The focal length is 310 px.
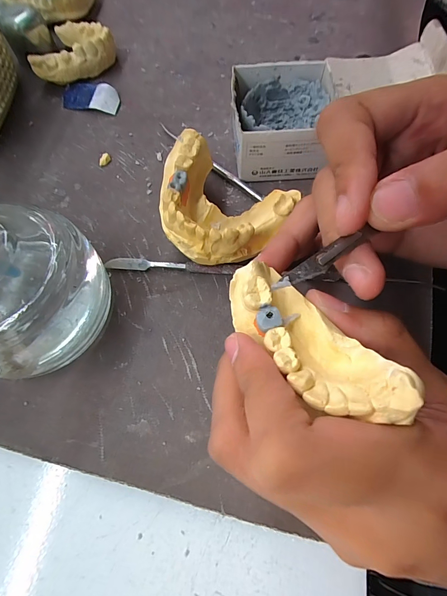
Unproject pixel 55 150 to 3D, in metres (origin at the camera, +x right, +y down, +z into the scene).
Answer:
(-0.109, -0.096, 0.203)

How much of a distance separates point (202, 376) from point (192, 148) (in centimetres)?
11.5

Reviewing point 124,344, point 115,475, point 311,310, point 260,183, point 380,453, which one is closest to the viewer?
point 380,453

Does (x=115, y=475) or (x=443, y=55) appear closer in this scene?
(x=115, y=475)

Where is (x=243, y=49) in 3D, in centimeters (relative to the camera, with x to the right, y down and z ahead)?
(1.5, -18.8, 23.7)

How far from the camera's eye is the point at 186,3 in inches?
10.32

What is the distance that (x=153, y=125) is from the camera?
0.690 feet

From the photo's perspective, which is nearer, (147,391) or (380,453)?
(380,453)

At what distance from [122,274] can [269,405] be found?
0.119 metres

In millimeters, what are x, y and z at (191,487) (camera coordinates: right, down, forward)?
(-13, 77, 127)

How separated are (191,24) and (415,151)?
0.756 ft

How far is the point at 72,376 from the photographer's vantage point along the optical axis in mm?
149

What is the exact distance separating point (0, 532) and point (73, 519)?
0.029 metres

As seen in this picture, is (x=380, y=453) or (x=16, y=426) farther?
(x=16, y=426)

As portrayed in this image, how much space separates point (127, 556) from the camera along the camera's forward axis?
0.123 metres

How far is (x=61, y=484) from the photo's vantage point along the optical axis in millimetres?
133

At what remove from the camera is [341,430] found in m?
0.072

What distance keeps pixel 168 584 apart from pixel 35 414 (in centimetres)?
8.8

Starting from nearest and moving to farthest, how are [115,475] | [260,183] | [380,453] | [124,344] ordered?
[380,453] → [115,475] → [124,344] → [260,183]

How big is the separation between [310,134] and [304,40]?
0.140 metres

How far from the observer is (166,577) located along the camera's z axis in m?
0.121

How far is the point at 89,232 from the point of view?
0.587ft

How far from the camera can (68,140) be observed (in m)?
0.206
